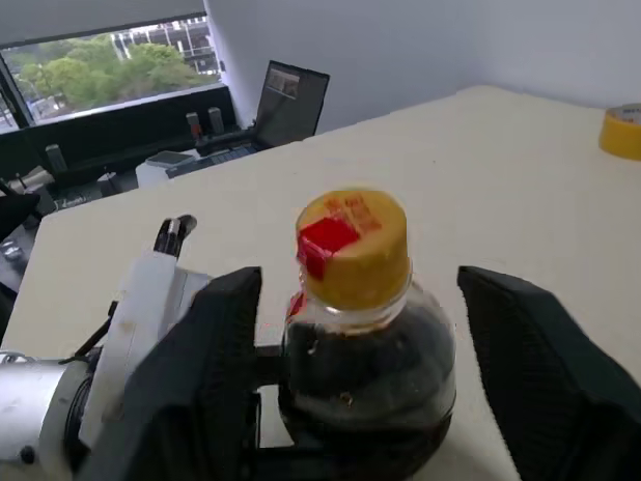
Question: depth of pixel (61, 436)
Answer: 14.1 centimetres

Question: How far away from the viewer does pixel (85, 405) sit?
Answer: 13.9 centimetres

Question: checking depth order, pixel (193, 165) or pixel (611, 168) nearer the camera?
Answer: Pixel (611, 168)

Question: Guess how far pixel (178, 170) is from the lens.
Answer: 96.1 centimetres

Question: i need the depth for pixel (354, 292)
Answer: 10.0 centimetres

